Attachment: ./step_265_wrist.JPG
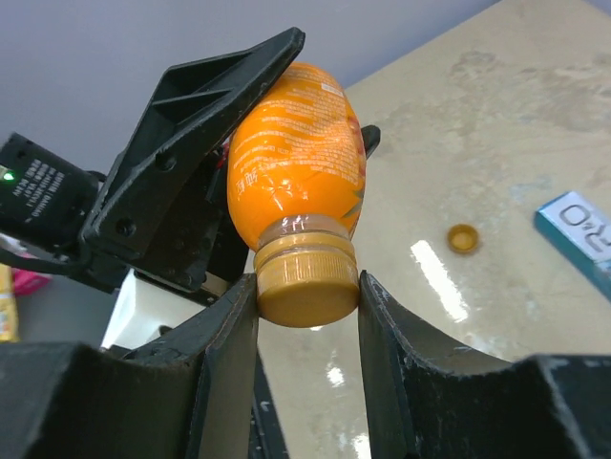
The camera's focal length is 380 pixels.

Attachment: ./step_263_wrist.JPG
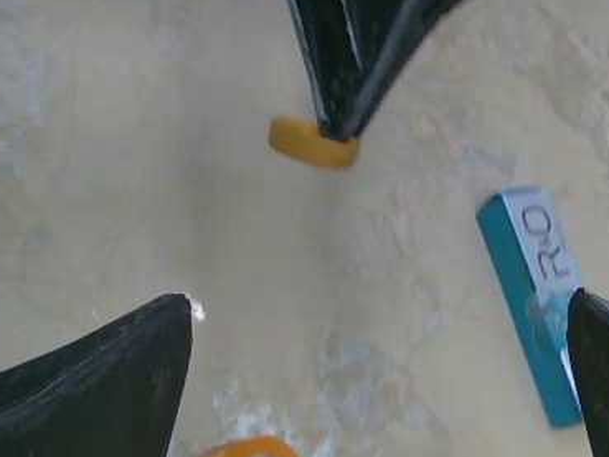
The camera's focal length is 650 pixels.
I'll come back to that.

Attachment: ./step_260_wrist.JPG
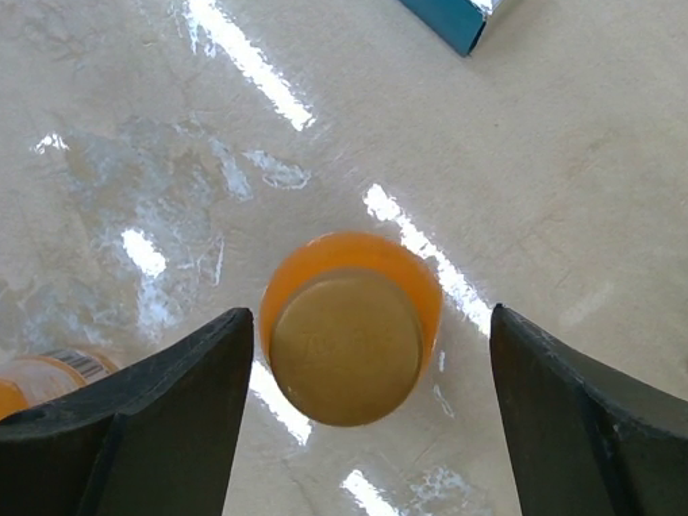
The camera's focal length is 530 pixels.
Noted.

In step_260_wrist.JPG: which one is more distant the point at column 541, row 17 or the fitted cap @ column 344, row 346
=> the point at column 541, row 17
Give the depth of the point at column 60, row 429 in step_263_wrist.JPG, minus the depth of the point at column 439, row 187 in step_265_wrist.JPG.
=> -456 mm
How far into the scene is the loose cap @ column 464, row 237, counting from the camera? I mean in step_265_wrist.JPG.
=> 506 mm
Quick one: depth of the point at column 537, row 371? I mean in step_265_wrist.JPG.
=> 33 mm
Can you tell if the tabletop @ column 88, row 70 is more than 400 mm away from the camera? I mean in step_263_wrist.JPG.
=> yes
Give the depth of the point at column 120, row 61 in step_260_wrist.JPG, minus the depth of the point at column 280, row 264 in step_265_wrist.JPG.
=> 121 mm
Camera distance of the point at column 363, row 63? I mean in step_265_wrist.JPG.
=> 711 mm
